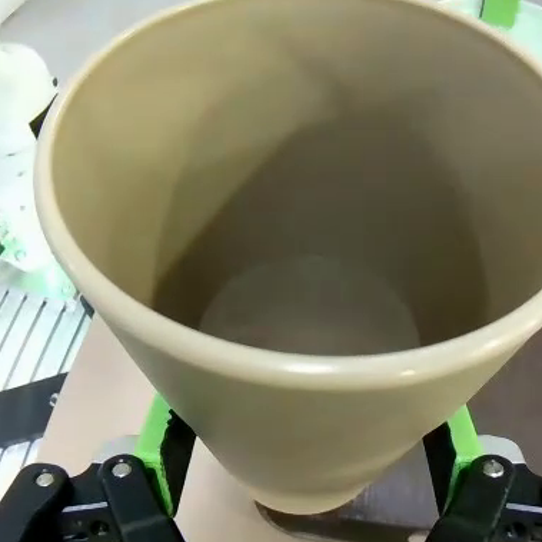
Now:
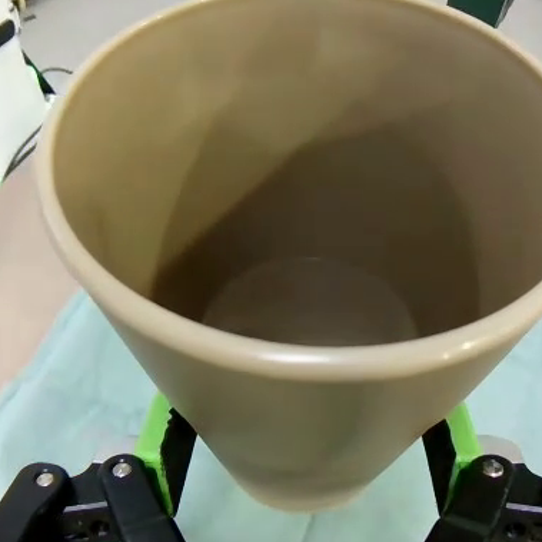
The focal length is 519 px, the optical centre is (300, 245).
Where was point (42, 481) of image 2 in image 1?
on the gripper
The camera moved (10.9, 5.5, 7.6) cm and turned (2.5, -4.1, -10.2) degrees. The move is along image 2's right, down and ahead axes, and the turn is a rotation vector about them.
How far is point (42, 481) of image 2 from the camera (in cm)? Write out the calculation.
Same point in image 1: it moves with the camera, so can't triangulate
Depth ≈ 8.8 cm
